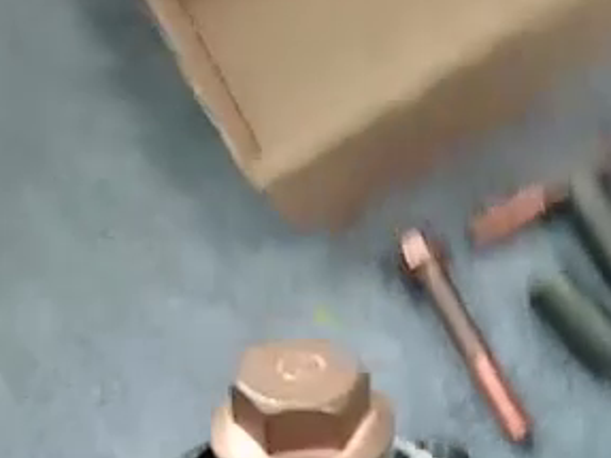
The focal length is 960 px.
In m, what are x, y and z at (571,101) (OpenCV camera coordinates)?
(0.093, -0.044, 0.338)

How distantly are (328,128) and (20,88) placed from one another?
184mm

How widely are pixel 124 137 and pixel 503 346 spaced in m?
0.181

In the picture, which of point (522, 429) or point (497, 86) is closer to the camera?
point (522, 429)

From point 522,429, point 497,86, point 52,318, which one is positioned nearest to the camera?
point 522,429

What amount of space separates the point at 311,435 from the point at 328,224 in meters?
0.232

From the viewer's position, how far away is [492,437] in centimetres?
30.2

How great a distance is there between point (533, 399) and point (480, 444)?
0.022 metres

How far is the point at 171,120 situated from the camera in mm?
395

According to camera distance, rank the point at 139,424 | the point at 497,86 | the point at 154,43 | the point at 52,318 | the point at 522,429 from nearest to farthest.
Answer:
the point at 522,429 < the point at 497,86 < the point at 139,424 < the point at 52,318 < the point at 154,43

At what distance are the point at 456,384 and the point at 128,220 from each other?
0.150m

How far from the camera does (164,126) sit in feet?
1.298

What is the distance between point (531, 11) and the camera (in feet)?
0.971

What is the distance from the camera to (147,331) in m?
0.361

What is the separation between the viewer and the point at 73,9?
17.22 inches

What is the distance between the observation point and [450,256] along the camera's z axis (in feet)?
1.085

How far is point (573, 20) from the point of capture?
308mm

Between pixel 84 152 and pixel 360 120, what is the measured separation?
0.149 meters

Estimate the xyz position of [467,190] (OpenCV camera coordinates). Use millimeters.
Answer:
(57, -13, 339)

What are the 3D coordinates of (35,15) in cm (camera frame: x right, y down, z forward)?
(-12.1, -9.5, 44.4)

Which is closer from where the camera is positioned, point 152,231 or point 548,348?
point 548,348

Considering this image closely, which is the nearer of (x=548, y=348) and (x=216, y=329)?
(x=548, y=348)

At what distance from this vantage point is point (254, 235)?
0.362 metres
